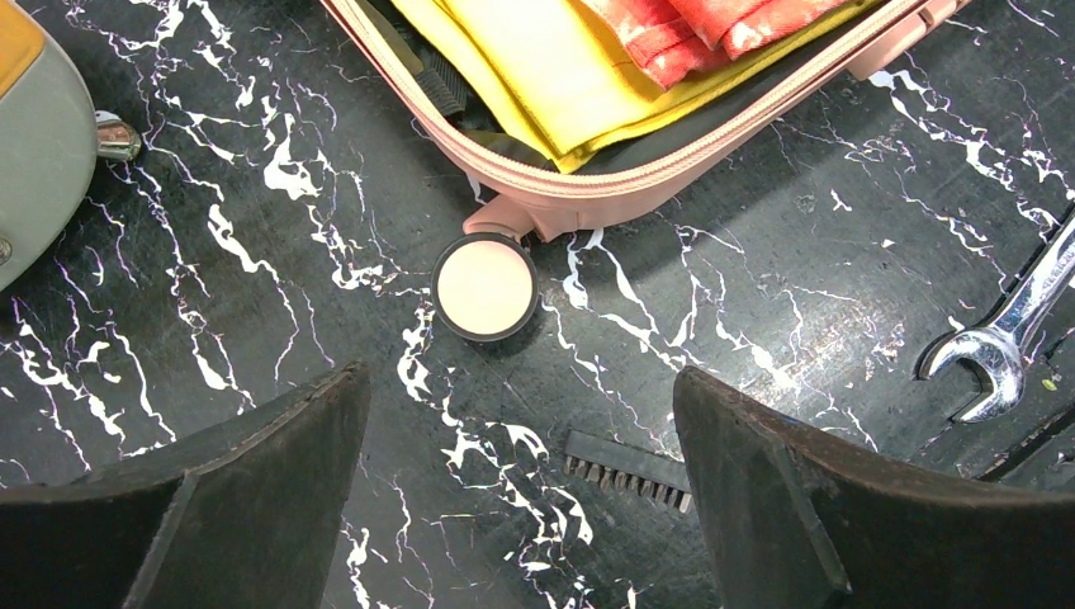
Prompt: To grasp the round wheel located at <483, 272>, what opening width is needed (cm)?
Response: 5.1 centimetres

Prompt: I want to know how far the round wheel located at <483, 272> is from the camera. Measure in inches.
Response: 10.6 inches

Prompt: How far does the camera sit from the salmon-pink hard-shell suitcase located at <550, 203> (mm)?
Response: 221 millimetres

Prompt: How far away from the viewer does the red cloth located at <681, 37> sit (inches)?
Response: 10.2 inches

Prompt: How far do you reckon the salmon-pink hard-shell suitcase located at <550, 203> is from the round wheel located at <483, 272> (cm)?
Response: 6.2 centimetres

